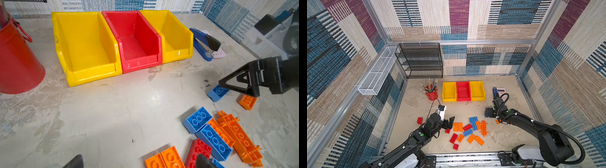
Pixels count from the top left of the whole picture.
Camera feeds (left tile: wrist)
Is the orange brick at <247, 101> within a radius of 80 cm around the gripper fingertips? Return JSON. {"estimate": true}
